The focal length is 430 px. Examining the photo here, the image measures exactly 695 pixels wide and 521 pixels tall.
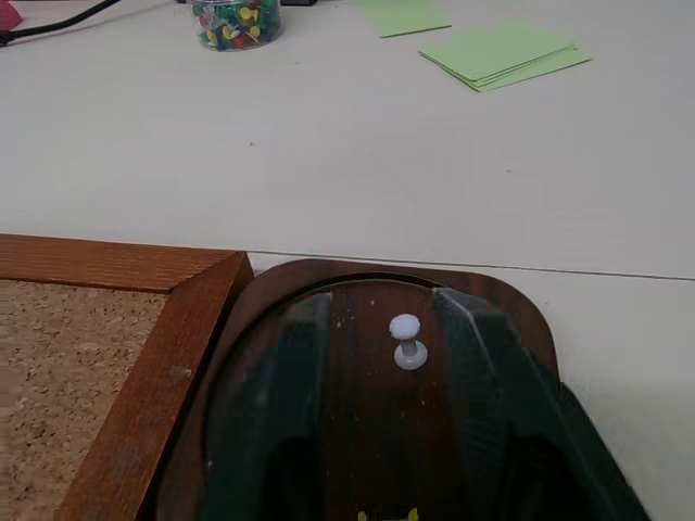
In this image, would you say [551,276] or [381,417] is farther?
[551,276]

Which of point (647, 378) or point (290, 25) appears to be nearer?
point (647, 378)

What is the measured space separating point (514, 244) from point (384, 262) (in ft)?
0.16

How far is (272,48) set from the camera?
11.64 inches

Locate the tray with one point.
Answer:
[375,359]

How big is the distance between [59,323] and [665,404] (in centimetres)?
17.4

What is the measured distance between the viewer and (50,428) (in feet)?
0.36

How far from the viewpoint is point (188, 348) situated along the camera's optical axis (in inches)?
4.67

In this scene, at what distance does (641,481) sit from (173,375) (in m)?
0.12

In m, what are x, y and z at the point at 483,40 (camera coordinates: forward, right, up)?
(0.281, 0.096, 0.147)

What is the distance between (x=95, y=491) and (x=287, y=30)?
1.027 feet

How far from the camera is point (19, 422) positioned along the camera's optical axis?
112 mm

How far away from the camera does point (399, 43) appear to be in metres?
0.29

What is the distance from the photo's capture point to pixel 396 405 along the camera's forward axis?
110 mm

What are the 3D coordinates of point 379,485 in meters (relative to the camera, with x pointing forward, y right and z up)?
(0.095, 0.009, -0.050)

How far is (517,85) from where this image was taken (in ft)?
0.79

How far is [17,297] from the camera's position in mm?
137
